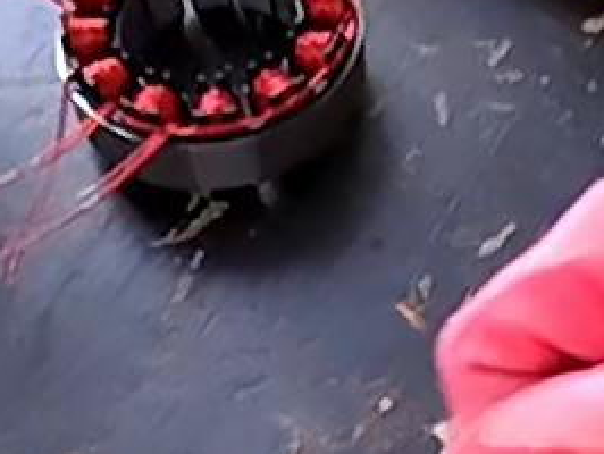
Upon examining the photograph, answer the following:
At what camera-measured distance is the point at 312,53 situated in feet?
1.21

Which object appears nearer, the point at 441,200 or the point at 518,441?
the point at 518,441

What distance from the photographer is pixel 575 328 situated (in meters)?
0.23

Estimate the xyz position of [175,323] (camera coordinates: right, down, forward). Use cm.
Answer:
(-3.5, 2.7, 36.6)

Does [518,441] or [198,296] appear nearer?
[518,441]

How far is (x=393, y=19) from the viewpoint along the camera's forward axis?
419 millimetres

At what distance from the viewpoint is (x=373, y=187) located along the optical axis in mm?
385

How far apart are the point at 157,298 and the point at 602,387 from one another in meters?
0.17

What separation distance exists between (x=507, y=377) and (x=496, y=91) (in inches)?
6.96

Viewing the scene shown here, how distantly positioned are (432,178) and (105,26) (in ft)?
0.34

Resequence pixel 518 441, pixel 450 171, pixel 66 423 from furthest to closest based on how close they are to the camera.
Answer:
pixel 450 171 > pixel 66 423 > pixel 518 441

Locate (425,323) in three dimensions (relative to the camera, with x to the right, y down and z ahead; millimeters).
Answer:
(34, 26, 355)

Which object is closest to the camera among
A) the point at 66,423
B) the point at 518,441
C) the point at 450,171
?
the point at 518,441

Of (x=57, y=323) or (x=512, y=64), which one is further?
(x=512, y=64)

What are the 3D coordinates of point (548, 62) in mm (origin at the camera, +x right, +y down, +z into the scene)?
(76, -51, 407)

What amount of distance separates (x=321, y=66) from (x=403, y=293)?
0.07 metres

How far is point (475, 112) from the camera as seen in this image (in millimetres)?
399

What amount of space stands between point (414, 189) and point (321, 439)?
0.282ft

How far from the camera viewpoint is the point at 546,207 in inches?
14.84

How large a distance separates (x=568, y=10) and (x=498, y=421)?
0.723 feet

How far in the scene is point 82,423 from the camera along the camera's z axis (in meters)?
0.35

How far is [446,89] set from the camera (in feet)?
1.32

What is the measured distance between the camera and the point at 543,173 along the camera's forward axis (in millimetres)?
384
